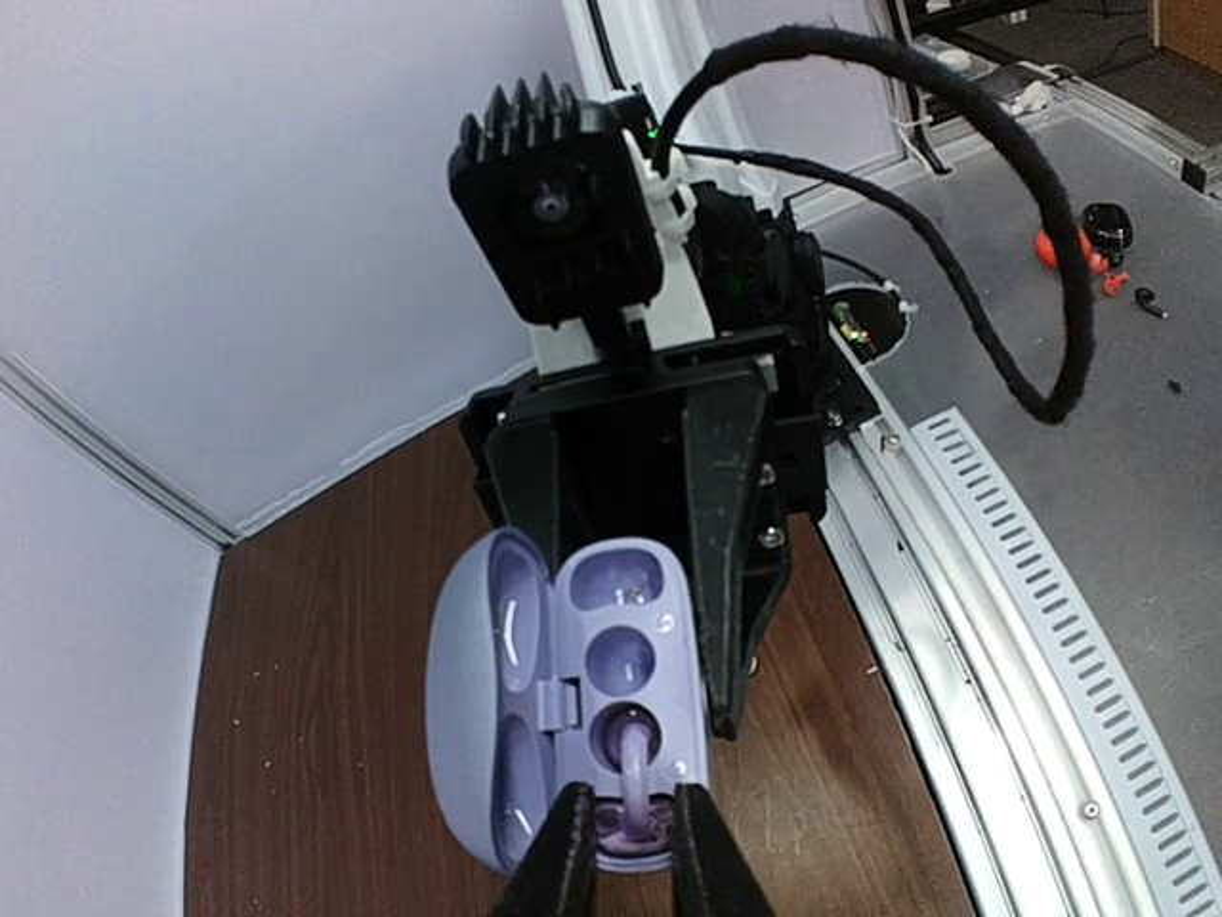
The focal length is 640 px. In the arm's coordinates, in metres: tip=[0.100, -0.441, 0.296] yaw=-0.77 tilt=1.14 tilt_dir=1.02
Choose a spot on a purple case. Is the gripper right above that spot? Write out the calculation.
Purple case: pixel (562, 682)
Spot straight below the gripper: (647, 814)
Error right in the image ≈ -0.015 m
Error up in the image ≈ 0.024 m
Image right, in the arm's axes = (cos(yaw), sin(yaw)) = (cos(-0.77), sin(-0.77)) = (0.718, -0.696)
Image up, in the arm's axes = (-sin(yaw), cos(yaw)) = (0.696, 0.718)
Move = error right * image right + error up * image up = -0.015 * (0.718, -0.696) + 0.024 * (0.696, 0.718) = (0.006, 0.028) m
Goal = tip + move = (0.100, -0.441) + (0.006, 0.028) = (0.106, -0.413) m
Distance to move = sqrt(0.006^2 + 0.028^2) = 0.029 m
Lined up (within 0.02 m)? 0.029 >= 0.02, so no
